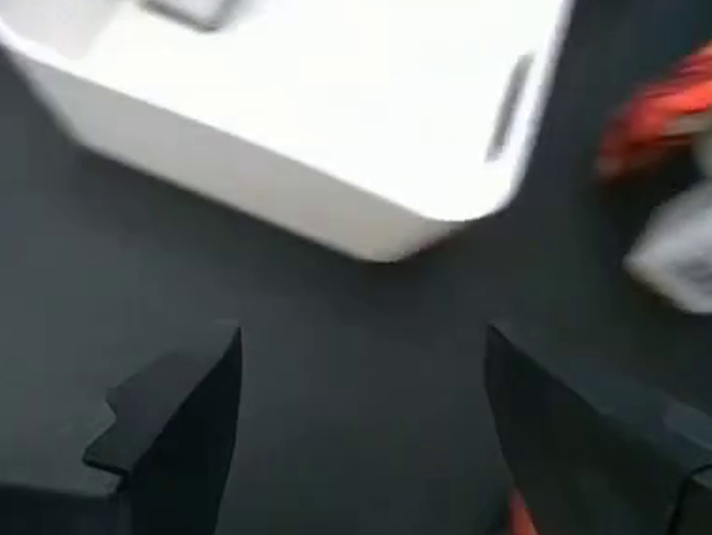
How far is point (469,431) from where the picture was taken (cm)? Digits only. 28
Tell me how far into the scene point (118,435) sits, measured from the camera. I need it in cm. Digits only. 6
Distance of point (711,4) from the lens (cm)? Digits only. 38
